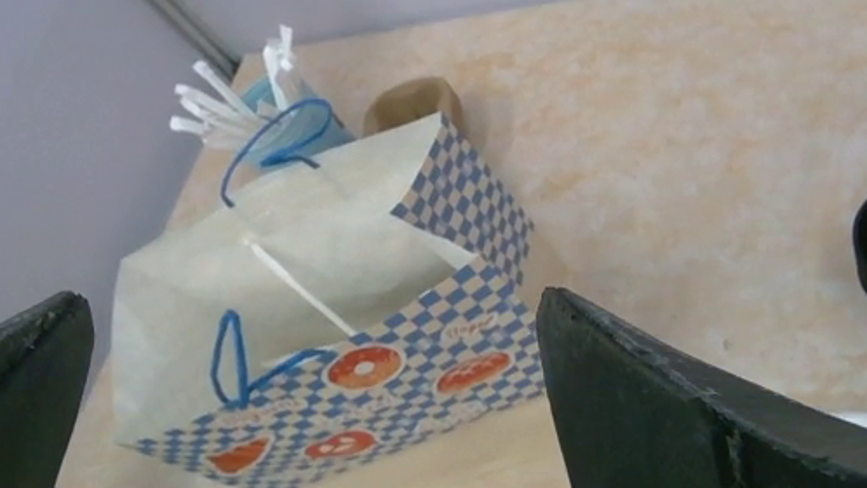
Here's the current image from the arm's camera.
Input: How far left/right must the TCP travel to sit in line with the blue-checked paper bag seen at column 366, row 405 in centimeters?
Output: 2.6 cm to the right
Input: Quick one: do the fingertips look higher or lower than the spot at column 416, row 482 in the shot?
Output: higher
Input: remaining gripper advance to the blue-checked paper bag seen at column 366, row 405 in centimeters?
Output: roughly 13.3 cm
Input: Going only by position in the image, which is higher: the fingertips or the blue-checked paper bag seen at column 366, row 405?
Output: the fingertips
